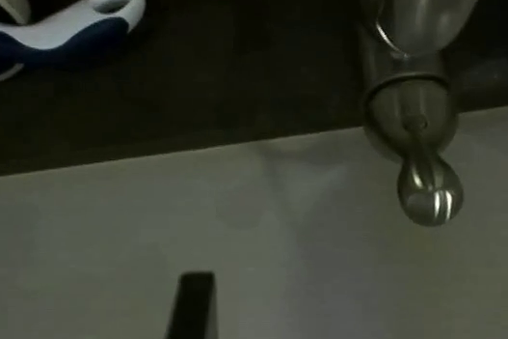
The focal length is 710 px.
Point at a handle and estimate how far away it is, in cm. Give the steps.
Pixel: (79, 34)
Opposite edges: (57, 12), (70, 66)
Apparent size = sqrt((70 - 57)^2 + (66 - 12)^2) = 56 px
Physical size: about 3.3 cm
Depth = focal length * physical size / apparent size = 710 * 3.3 / 56 = 41.8 cm
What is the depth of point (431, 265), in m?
0.456
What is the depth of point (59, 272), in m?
0.487
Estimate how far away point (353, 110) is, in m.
0.479
